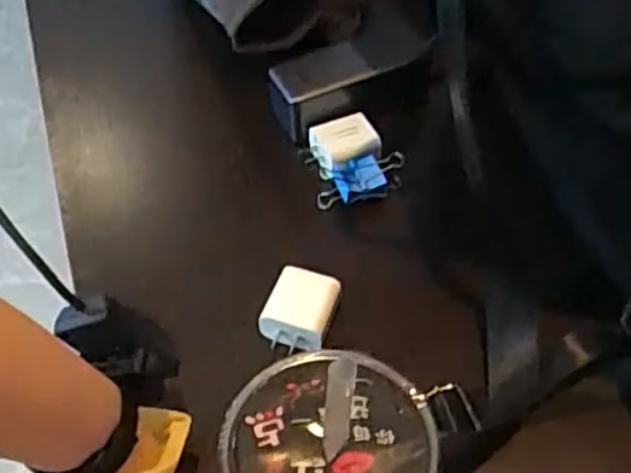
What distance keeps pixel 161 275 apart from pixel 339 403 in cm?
34.8

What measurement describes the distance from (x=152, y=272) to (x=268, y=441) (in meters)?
0.354

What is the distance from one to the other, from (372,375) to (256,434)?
0.061 m

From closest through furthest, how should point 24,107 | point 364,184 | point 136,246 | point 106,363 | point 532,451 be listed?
1. point 106,363
2. point 532,451
3. point 364,184
4. point 136,246
5. point 24,107

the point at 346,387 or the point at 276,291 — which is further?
the point at 276,291

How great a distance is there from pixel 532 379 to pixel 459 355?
48 millimetres

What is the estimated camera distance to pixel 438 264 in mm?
518

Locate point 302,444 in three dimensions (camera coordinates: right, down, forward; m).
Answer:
(-0.006, 0.093, 0.332)

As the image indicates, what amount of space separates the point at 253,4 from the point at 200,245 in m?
0.211

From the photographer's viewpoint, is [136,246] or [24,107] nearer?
[136,246]

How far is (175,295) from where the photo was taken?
64.6cm

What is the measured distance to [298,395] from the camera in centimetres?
34.8

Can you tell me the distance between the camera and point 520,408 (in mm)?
472

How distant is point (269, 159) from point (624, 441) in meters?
0.354

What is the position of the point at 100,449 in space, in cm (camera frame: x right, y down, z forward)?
(-10.2, 10.1, 35.1)

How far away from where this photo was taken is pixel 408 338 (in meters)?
0.504

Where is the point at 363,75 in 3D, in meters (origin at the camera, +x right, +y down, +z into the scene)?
(0.040, -0.132, 0.613)

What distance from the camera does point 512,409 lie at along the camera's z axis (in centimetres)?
47.2

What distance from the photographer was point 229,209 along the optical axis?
65.4 centimetres

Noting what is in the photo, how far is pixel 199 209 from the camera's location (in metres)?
0.660

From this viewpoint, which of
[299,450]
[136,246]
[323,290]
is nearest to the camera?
[299,450]

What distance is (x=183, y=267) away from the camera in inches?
25.74

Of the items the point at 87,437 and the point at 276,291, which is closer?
the point at 87,437
